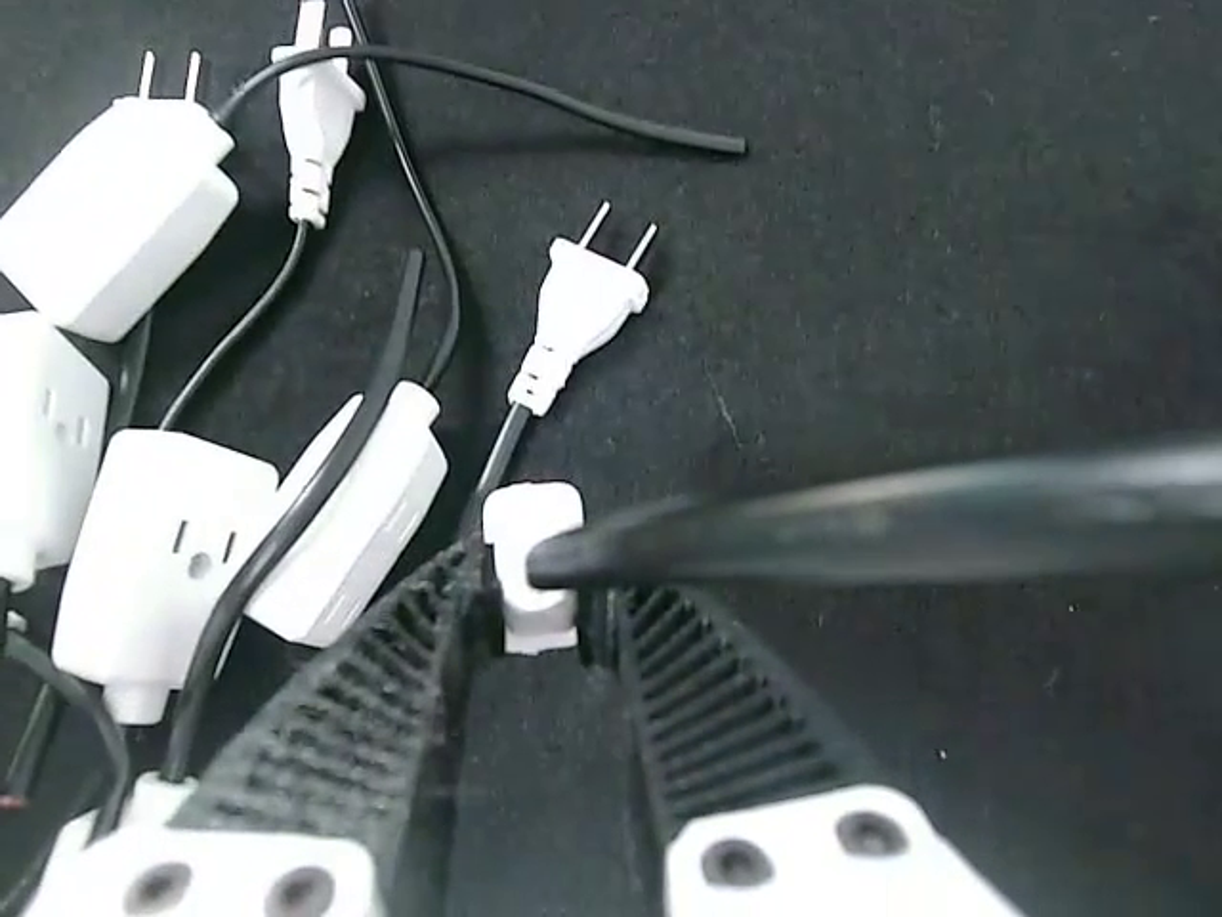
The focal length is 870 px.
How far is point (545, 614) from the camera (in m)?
0.121
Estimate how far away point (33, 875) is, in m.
0.175
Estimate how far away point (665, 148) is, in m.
0.216
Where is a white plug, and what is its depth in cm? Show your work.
Location: (134, 199)
Opposite edges: (36, 308), (208, 113)
Span in the image = √((208 − 36)² + (308 − 113)²) = 260 px
Physical span ≈ 5.7 cm
Depth = focal length × physical span ÷ span in the image = 870 × 5.7 ÷ 260 = 19.1 cm
